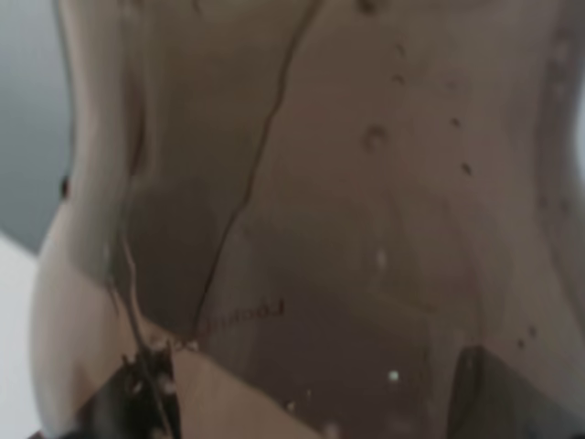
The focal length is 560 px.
Prompt: Check whether the distance from the camera to the spot at pixel [7, 219] is below 100 centimeters.
Response: yes

Prompt: Need depth of the spot at pixel [9, 79] from the camera.
Response: approximately 52.1 centimeters

Prompt: So is the spot at pixel [9, 176] further from the camera than 26 centimeters, would you say?
Response: yes

Prompt: Measure the spot at pixel [9, 176] to the spot at pixel [27, 87], straight line.
Response: approximately 8.5 centimeters

Prompt: Say whether the spot at pixel [27, 87] is located less than 26 centimeters from the camera that shot this.
Response: no

